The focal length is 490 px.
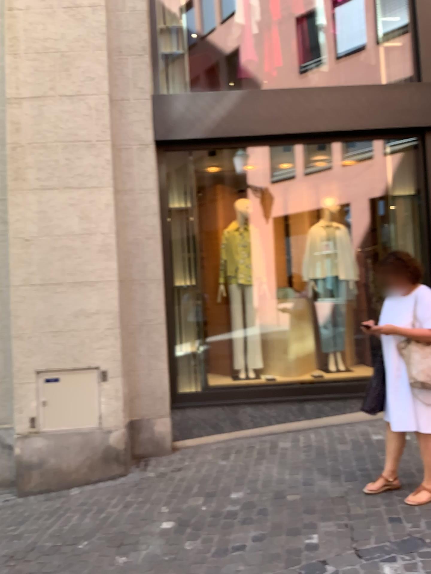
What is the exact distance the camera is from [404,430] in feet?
9.59

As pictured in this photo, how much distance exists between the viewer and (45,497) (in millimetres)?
4043

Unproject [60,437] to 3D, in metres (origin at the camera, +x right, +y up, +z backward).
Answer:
(-1.37, -1.34, -4.27)

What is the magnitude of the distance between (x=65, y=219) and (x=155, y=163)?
39.3 inches

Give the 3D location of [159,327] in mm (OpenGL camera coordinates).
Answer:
(-543, -401, -4629)

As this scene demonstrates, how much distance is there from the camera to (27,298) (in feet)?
14.3

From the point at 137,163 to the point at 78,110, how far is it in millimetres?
708

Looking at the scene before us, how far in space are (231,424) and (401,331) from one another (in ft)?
7.65

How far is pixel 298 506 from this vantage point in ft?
10.5

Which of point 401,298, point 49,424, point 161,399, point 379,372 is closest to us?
point 401,298

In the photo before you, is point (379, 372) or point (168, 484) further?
point (168, 484)

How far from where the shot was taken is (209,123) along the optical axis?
15.5 ft

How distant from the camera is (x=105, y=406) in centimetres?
430

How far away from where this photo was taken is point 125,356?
4574 mm

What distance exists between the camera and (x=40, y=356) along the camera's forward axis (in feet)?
14.2

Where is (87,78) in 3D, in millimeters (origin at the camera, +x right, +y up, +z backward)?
(-1195, 1922, -4508)

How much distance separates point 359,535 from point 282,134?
358 centimetres

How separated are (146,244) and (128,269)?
289 mm

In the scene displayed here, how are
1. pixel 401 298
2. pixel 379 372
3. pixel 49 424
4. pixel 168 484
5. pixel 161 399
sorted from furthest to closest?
pixel 161 399, pixel 49 424, pixel 168 484, pixel 379 372, pixel 401 298

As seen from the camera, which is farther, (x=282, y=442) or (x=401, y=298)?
(x=282, y=442)

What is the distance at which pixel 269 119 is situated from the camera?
4852mm

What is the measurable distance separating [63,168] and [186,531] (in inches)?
126

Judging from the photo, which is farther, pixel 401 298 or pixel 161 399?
pixel 161 399
